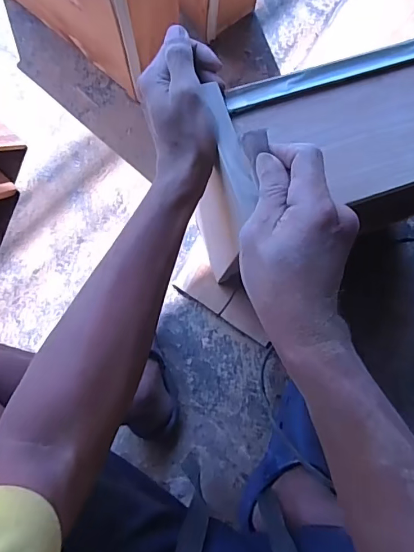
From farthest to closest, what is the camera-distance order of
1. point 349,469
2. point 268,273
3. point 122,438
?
point 122,438
point 349,469
point 268,273

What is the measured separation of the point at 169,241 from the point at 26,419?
0.168 metres

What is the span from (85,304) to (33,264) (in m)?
0.462

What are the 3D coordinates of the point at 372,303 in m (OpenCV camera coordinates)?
(0.291, 0.042, 0.789)

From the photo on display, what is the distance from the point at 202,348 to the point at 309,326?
490mm

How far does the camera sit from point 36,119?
78.9 cm

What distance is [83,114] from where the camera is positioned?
2.601ft

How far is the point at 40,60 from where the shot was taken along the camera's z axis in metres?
0.796

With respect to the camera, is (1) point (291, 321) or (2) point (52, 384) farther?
(2) point (52, 384)

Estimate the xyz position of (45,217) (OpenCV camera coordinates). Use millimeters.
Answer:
(-293, -110, 771)

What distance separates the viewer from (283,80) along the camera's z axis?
0.378 metres

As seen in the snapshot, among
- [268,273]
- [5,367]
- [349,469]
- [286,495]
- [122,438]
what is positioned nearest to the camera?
[268,273]

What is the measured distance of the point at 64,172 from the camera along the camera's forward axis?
2.565 feet

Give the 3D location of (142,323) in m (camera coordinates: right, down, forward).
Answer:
(-0.054, 0.036, 0.366)

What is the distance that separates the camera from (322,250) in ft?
0.922

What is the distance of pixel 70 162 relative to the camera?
784mm

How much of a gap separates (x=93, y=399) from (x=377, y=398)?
0.203 m

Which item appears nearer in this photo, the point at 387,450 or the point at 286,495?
the point at 387,450

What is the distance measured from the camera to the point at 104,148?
787mm

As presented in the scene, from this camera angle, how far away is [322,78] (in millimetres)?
378

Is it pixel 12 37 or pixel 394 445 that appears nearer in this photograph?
pixel 394 445

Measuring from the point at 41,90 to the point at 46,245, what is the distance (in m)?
0.308

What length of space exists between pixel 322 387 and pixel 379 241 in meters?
0.559
